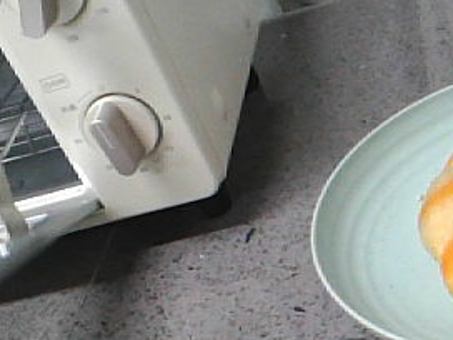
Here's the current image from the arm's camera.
A gripper closing on the knob located at x=122, y=125 needs an opening of about 4 centimetres.
